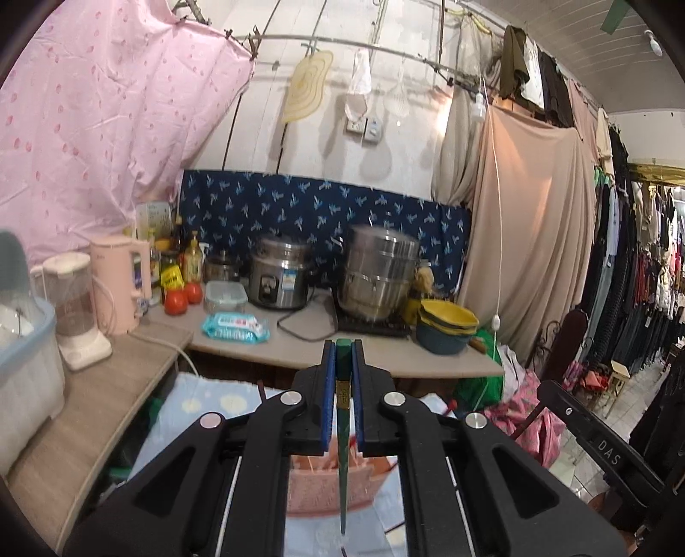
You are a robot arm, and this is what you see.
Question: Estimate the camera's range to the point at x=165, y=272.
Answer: 860 millimetres

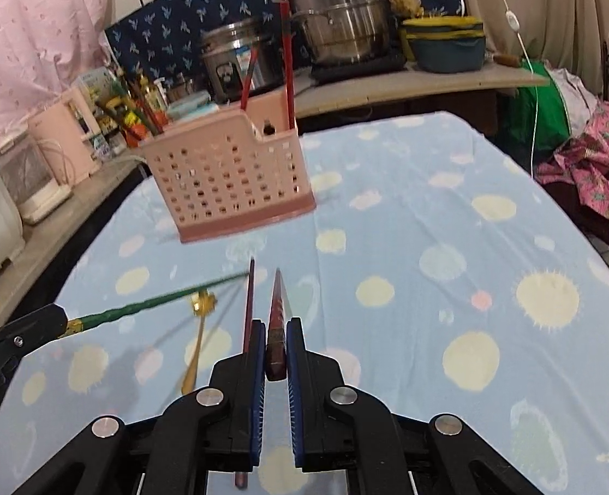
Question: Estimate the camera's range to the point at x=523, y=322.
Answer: 225 millimetres

